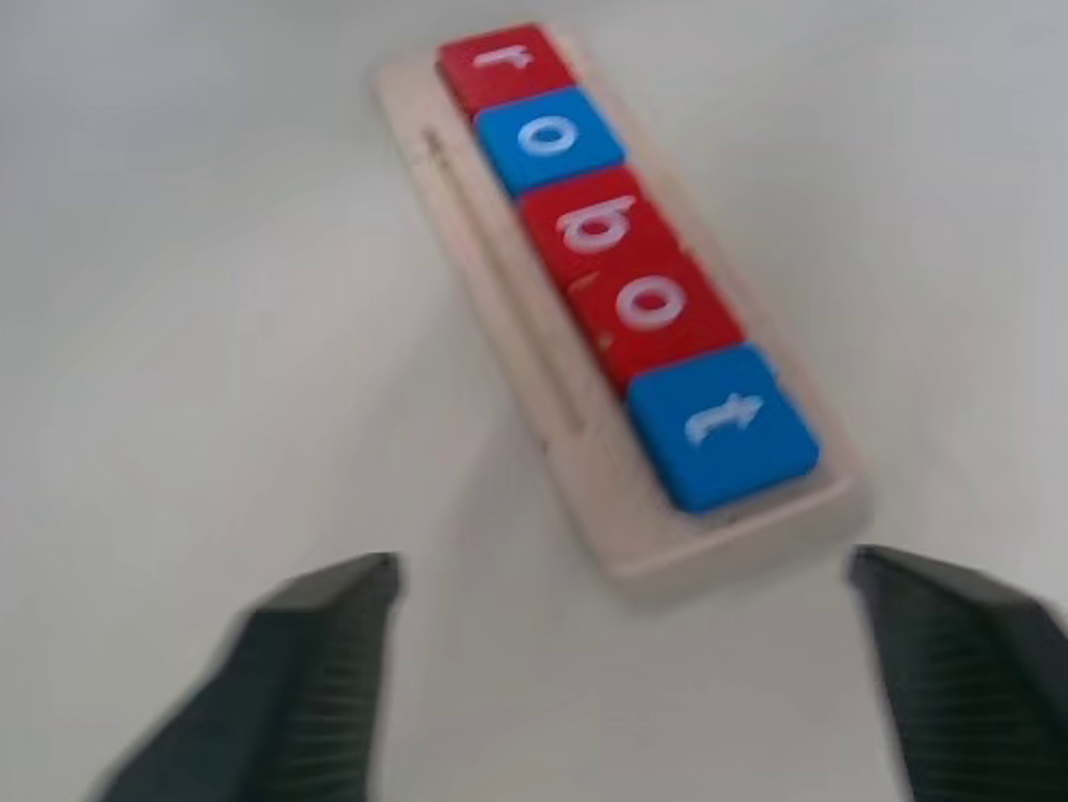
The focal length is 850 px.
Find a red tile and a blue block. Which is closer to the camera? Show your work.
Red tile: at (497, 67), depth ≈ 22.6 cm
Blue block: at (712, 413), depth ≈ 16.9 cm
Depths: 16.9 < 22.6
Answer: blue block
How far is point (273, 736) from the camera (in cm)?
6.4
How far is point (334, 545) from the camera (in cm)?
17.1
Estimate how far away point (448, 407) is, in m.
0.186
